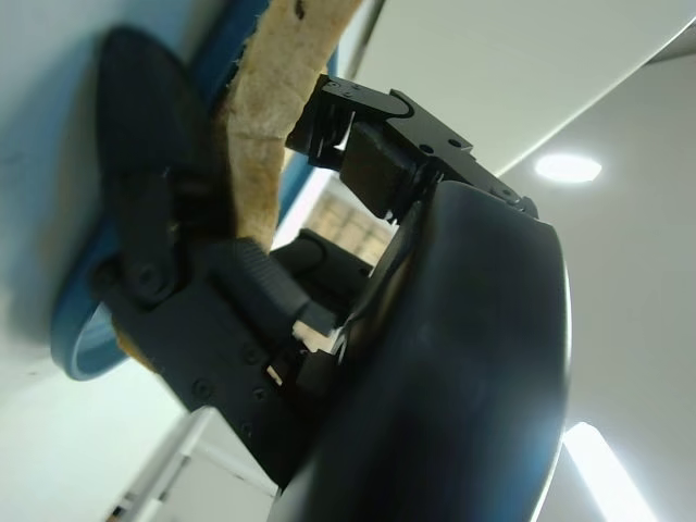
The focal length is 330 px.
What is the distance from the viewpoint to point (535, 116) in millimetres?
246

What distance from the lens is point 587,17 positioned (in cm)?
19.0

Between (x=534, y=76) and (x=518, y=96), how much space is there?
16mm

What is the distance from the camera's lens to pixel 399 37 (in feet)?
0.806

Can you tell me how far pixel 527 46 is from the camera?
0.215 meters

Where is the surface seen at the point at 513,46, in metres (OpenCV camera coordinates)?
(0.118, -0.142, 0.219)

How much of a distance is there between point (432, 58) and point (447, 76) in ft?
0.059

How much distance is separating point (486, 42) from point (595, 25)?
0.062 metres

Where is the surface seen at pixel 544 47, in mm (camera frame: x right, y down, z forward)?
(135, -138, 212)

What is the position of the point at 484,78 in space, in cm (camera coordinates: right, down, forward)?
(10.8, -13.2, 24.2)

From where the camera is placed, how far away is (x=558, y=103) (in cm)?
23.4

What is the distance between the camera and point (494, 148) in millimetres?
278

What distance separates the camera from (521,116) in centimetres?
25.0

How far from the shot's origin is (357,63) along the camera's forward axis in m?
0.279

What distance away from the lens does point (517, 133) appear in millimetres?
261
